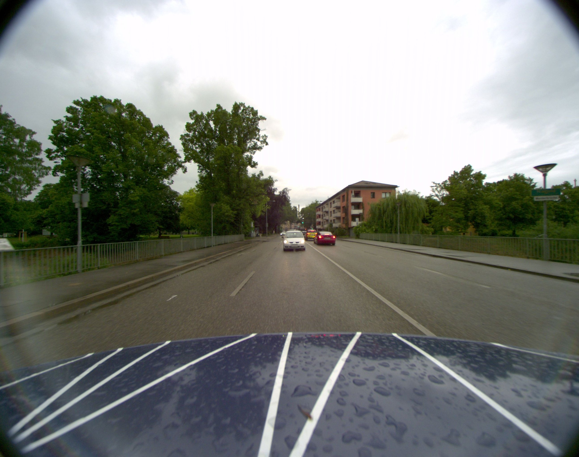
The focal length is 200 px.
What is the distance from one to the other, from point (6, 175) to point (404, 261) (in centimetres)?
6724

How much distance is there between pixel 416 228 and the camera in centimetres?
3311

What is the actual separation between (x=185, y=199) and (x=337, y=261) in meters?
43.9

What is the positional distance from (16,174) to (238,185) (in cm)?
4580

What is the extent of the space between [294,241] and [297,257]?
2.90m

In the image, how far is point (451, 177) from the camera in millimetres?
40802

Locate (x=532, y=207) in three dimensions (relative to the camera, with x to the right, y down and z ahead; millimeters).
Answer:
(42787, -4033, 35959)

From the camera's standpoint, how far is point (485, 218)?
33.9m

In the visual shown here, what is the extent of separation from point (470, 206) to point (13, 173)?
85138mm

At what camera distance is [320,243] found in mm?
19537

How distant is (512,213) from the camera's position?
37174 mm

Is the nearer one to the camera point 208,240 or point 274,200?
point 208,240

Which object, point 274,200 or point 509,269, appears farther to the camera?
point 274,200

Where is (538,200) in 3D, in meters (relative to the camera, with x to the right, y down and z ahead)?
(11.41, -1.38, 9.37)

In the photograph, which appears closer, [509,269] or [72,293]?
[72,293]

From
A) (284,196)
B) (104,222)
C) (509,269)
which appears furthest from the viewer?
(284,196)

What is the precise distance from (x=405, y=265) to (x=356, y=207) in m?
41.0

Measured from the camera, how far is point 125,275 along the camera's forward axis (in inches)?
302

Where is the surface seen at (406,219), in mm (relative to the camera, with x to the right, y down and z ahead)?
(18090, -1793, 31698)

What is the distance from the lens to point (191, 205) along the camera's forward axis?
44.3 meters

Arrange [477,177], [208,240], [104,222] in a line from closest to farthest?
1. [208,240]
2. [104,222]
3. [477,177]

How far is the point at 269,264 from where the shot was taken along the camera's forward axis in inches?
390

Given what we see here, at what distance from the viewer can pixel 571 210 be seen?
3807cm
